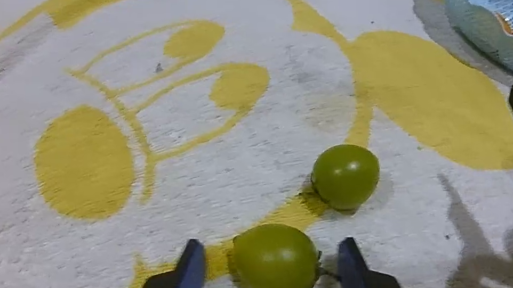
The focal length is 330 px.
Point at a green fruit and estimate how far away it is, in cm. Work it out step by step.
Location: (344, 177)
Opposite edges: (321, 198), (369, 151)
Apparent span = sqrt((369 - 321)^2 + (198 - 151)^2) = 67 px
Real span: about 2.9 cm
Distance from the camera = focal length * real span / apparent span = 330 * 2.9 / 67 = 14.3 cm
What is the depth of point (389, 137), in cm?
18.1
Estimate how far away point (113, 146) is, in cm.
15.2
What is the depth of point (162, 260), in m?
0.12
